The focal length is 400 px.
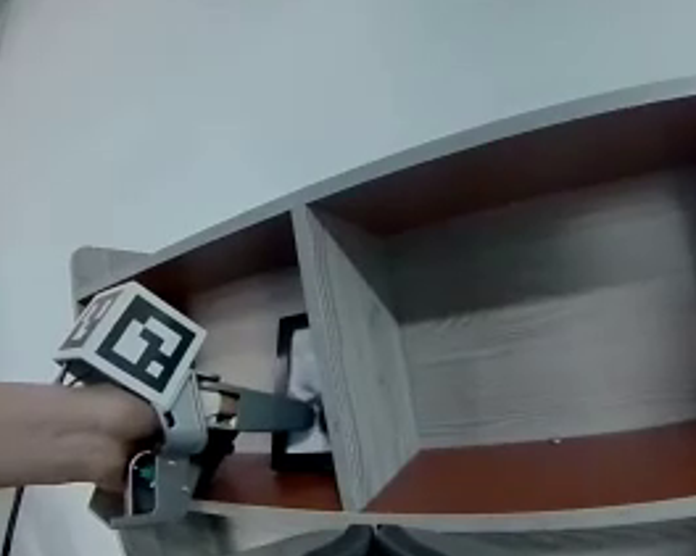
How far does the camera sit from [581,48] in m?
0.309

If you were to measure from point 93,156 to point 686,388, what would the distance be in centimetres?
88.9

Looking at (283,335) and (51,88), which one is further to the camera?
(51,88)

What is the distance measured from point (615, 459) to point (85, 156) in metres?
0.884

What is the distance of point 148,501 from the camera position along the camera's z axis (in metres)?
0.237

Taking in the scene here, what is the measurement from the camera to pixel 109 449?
232 millimetres

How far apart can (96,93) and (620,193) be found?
0.857m

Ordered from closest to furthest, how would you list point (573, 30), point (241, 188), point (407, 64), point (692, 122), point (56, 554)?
point (692, 122) → point (573, 30) → point (407, 64) → point (241, 188) → point (56, 554)

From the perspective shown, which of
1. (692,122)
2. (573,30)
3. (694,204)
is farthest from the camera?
(573,30)

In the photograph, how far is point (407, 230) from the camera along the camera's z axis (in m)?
0.368

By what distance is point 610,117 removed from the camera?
0.624ft

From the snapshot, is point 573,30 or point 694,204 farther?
point 573,30

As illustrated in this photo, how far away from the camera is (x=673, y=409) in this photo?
0.248 metres

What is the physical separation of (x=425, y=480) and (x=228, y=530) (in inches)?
13.33

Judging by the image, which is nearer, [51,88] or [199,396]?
[199,396]

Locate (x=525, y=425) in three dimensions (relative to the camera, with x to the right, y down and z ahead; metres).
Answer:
(0.151, 0.123, 0.302)

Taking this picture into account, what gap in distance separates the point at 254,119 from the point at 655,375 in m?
0.495

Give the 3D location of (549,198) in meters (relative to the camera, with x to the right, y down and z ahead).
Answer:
(0.168, -0.070, 0.312)

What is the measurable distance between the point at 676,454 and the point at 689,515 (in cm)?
6.7

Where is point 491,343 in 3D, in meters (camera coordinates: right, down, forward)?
(0.123, 0.055, 0.324)

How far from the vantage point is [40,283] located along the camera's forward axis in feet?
2.406

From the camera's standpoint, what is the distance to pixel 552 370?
11.74 inches

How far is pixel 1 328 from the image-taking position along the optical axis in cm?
86.0
